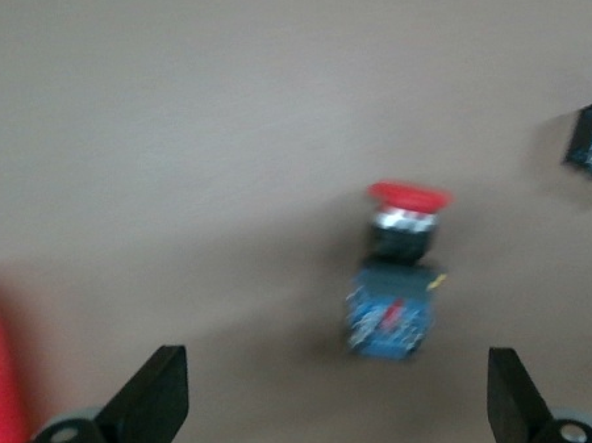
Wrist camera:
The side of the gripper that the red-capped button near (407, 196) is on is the right.
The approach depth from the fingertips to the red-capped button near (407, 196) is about 82 mm.
